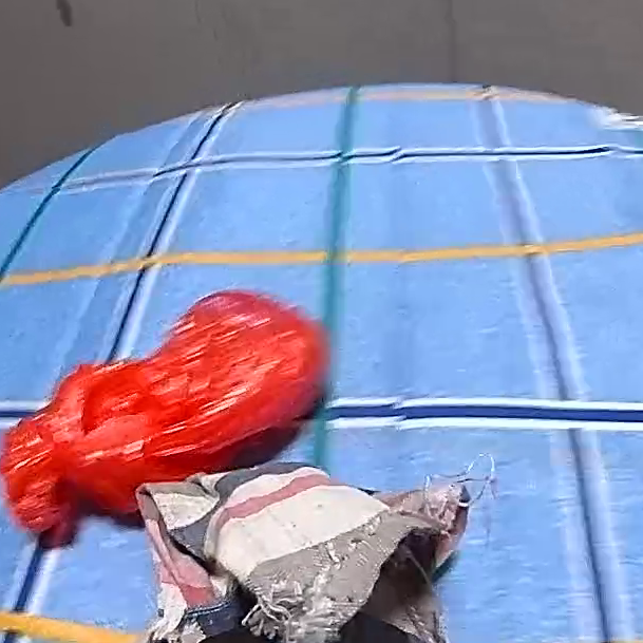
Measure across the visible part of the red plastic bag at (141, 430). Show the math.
Actual size ≈ 10.5 cm
Edges: (6, 504), (324, 330)
Size in pixels = √((324 - 6)² + (504 - 330)²) = 362 px
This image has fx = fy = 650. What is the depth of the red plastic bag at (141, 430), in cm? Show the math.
Distance from the camera = focal length × actual size / size in pixels = 650 × 10.5 / 362 = 18.9 cm
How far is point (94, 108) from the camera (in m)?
1.421
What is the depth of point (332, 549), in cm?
11.6
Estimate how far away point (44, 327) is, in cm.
25.3
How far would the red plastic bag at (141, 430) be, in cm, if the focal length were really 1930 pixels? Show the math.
Distance from the camera = focal length × actual size / size in pixels = 1930 × 10.5 / 362 = 56.0 cm
